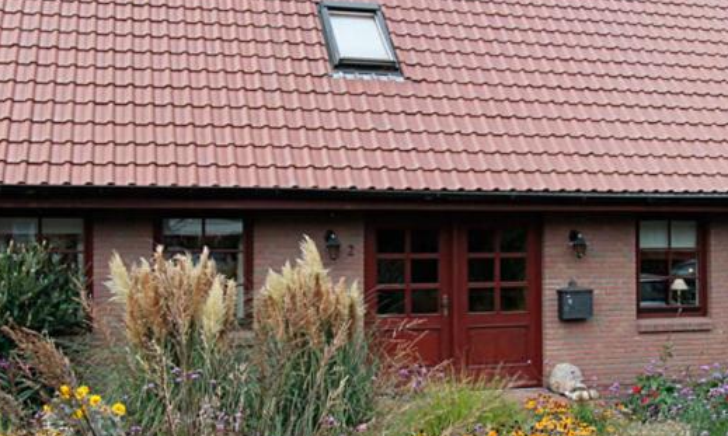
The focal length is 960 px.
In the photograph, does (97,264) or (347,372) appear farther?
(97,264)

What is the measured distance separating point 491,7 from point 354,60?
8.27ft

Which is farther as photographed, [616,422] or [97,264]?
[97,264]

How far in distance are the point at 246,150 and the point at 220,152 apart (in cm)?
26

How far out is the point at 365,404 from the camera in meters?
6.50

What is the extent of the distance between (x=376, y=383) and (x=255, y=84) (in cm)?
488

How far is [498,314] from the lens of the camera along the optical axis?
10.9 metres

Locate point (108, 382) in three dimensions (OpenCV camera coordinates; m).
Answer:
(-1.70, 1.09, 6.53)

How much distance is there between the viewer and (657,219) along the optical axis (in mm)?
11252

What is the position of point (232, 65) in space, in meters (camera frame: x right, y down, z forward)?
(-1.48, -1.73, 10.77)

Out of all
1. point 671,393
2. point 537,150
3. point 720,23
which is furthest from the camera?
point 720,23

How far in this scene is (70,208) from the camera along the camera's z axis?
9547mm

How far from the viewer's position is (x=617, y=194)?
10.5 m

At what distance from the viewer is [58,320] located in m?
8.81

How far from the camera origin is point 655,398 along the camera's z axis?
905cm

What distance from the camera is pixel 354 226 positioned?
1034cm

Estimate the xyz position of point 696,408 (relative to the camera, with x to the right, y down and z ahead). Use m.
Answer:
(2.41, 1.38, 6.94)

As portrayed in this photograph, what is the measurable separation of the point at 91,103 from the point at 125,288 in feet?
13.4

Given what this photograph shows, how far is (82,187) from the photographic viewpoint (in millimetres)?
9122

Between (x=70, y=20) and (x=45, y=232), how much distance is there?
2580 millimetres

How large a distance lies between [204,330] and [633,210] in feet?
21.1

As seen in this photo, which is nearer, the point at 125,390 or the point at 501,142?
the point at 125,390

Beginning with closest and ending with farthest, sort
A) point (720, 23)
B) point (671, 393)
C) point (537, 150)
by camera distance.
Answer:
point (671, 393) → point (537, 150) → point (720, 23)
